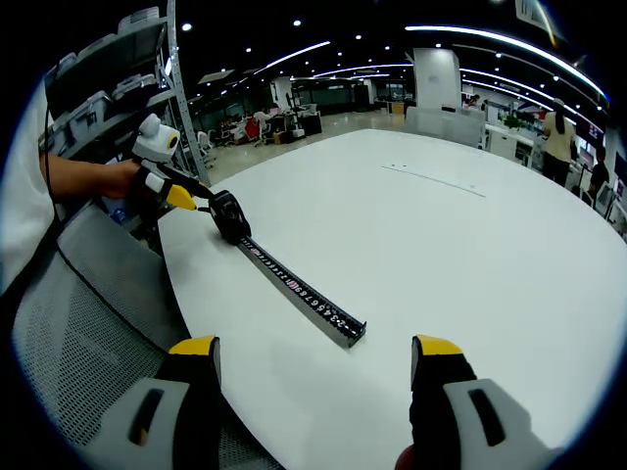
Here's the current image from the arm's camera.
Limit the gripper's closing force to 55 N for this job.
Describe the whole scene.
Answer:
A black tape measure lies partly extended on a white table, with a gripper with yellow parts at its far end and an arm reaching in from the left. Two gripper fingers with yellow tips show at the bottom of the view. Behind the table is a large open office with desks, shelves, people and ceiling strip lights.
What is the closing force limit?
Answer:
The closing force limit is 55 N.
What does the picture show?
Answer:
A wide-angle view of a white table in an office, with an extended black tape measure and grippers around it.
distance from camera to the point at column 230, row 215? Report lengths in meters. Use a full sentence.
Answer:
In camera coordinates, the point at column 230, row 215 has a depth of 0.33 meters.
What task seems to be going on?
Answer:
Someone seems to be using hand-held grippers to handle or pull out a tape measure.
